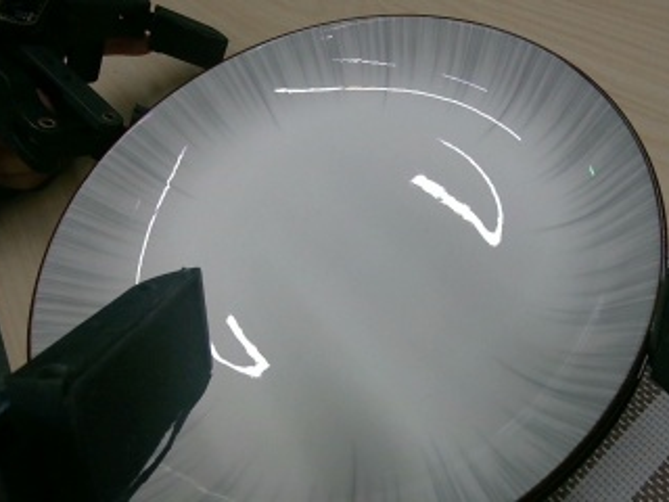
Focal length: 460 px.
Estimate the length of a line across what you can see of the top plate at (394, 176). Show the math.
Physical span ≈ 20.3 cm
Edges: (49, 256), (664, 261)
Span in pixels = √((664 − 49)² + (261 − 256)²) = 615 px
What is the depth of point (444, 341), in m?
0.155
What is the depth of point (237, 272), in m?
0.183
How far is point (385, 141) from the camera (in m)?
0.200
